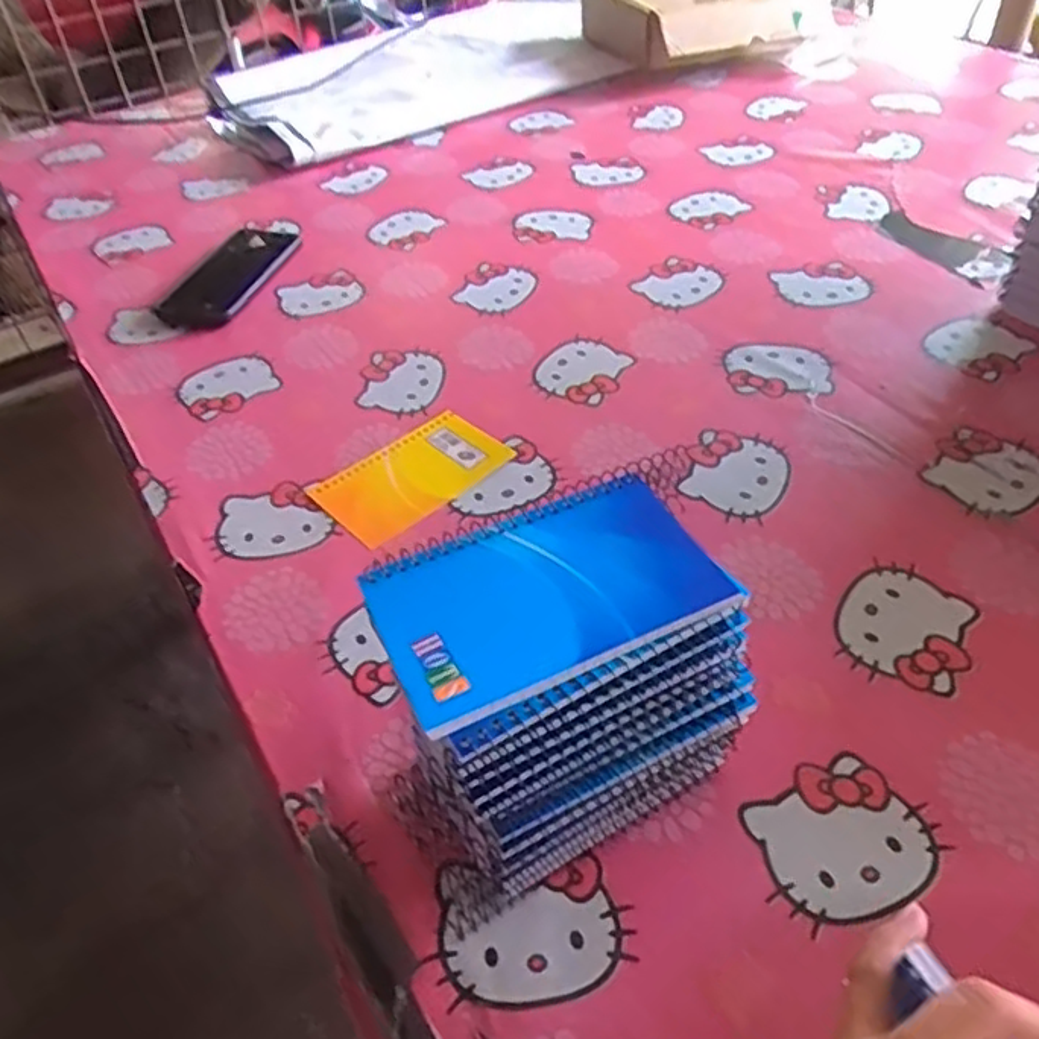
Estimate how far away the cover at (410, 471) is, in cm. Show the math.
Endpoints: (336, 522), (492, 436)
Real size ≈ 12.7 cm
Size in the image = √((492 - 336)² + (522 - 436)²) = 178 px
Focal length ≈ 860 px
Depth = focal length · real size / size in the image = 860 · 12.7 / 178 = 61.4 cm
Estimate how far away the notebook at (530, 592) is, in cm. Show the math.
Endpoints: (389, 662), (685, 529)
Real size ≈ 12.8 cm
Size in the image = √((685 - 389)² + (662 - 529)²) = 325 px
Depth = focal length · real size / size in the image = 860 · 12.8 / 325 = 33.9 cm
